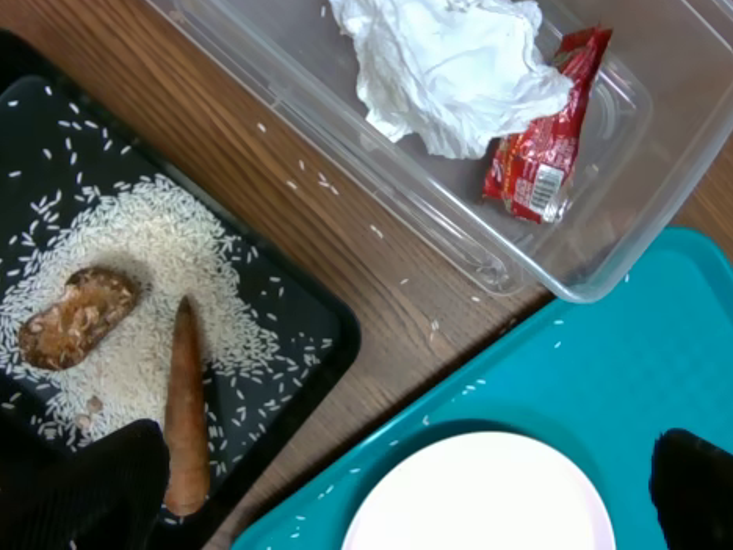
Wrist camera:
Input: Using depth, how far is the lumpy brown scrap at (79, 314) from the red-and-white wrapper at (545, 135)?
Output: 298 millimeters
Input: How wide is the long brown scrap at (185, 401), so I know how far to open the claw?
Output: 21 millimeters
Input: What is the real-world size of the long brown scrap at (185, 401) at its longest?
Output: 125 millimeters
